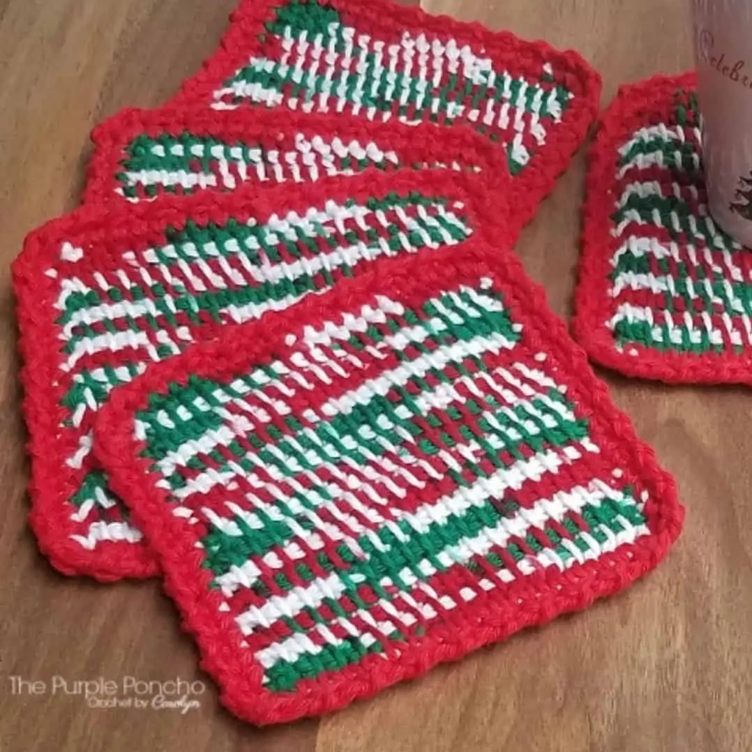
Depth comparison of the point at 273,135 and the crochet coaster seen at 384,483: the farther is the point at 273,135.
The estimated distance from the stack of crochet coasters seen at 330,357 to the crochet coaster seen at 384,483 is 3.9 cm.
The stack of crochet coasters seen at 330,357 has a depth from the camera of 43.2 cm.
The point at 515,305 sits 44.2 cm from the camera.
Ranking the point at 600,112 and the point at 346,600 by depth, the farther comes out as the point at 600,112.
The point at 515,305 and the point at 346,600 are 9.2 cm apart.
